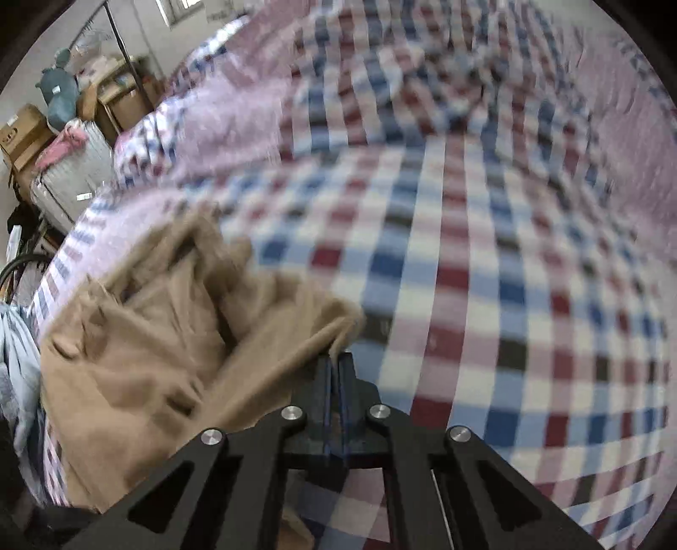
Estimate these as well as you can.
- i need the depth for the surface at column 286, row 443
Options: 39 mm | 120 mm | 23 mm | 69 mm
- 69 mm
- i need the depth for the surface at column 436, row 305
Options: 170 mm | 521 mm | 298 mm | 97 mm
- 170 mm
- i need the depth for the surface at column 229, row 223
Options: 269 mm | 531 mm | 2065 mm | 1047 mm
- 269 mm
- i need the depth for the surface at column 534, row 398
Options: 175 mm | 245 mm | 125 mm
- 125 mm
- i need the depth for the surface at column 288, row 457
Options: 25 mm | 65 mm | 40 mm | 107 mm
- 65 mm
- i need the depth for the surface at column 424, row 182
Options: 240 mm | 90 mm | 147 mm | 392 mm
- 240 mm
